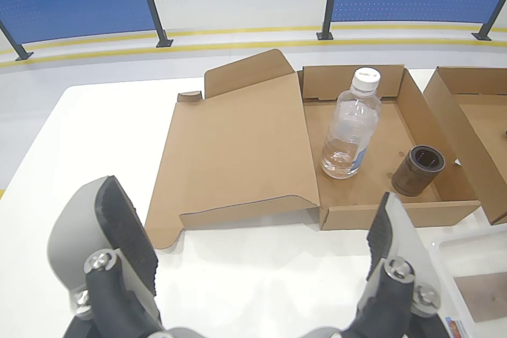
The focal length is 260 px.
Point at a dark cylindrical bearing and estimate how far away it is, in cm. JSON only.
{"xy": [423, 162], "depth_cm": 38.5}
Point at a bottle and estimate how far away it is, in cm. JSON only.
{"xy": [356, 114], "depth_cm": 32.5}
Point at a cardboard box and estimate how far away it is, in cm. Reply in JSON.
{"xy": [473, 104], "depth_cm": 52.5}
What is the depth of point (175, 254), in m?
0.380
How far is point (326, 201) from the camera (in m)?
0.415
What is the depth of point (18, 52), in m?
2.424
